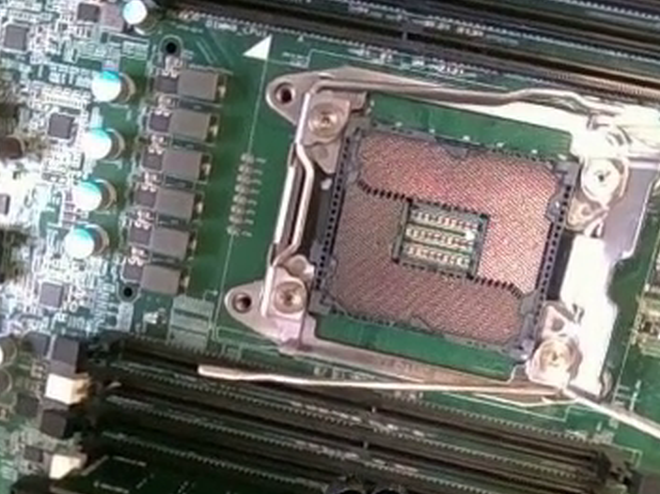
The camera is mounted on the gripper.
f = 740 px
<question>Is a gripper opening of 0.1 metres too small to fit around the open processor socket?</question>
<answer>no</answer>
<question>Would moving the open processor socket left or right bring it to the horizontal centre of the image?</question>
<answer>left</answer>
